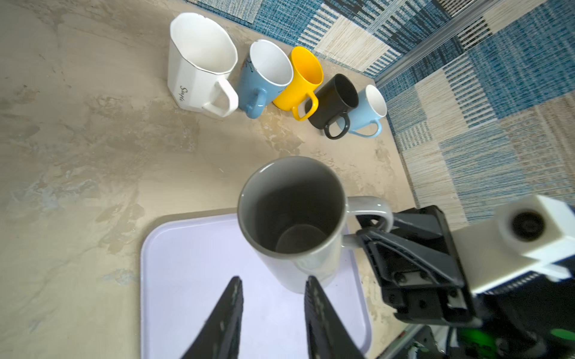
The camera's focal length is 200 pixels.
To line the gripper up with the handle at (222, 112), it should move 79 millimetres left and 31 millimetres up.
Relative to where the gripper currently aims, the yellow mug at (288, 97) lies 22 millimetres right and 34 millimetres up.
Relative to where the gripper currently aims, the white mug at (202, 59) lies 110 millimetres left and 96 millimetres up.
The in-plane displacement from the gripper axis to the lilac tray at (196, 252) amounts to 111 millimetres left and 127 millimetres down.
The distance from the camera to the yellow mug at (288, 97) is 402 millimetres.
